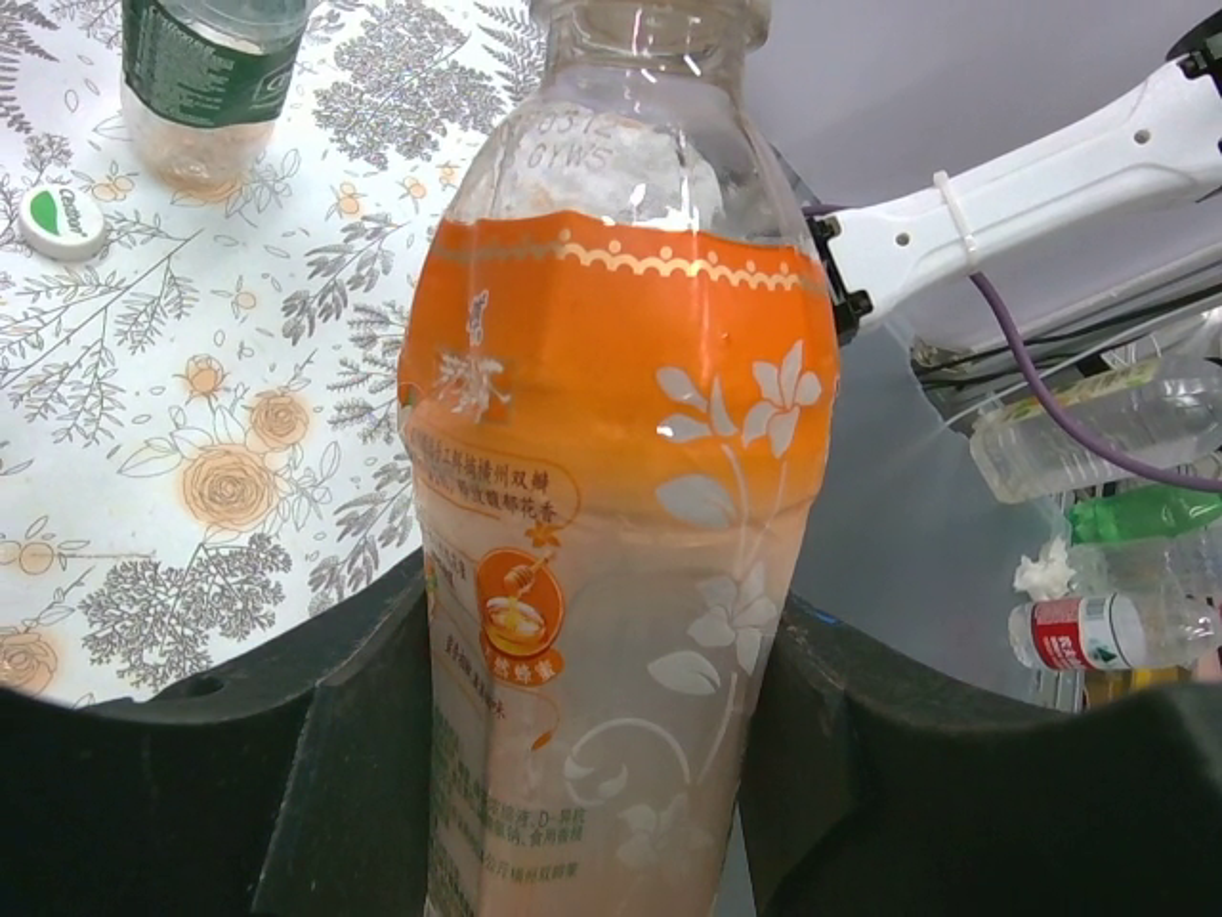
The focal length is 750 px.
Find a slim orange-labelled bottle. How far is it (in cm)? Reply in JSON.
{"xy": [619, 476], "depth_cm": 8.0}
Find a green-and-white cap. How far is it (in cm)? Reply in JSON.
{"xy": [60, 220], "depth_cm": 32.5}
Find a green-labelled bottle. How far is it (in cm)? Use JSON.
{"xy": [201, 77], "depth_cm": 30.6}
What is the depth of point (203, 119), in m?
0.330
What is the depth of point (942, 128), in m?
0.615
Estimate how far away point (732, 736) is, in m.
0.103
